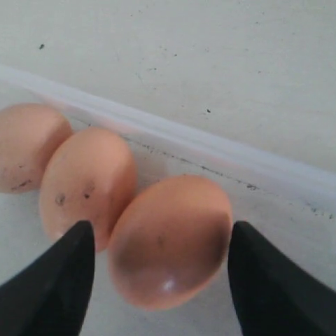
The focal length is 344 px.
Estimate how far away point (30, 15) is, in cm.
22.4
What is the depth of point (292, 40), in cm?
16.2
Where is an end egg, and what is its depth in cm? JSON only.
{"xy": [169, 241], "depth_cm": 11.4}
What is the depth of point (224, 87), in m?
0.169
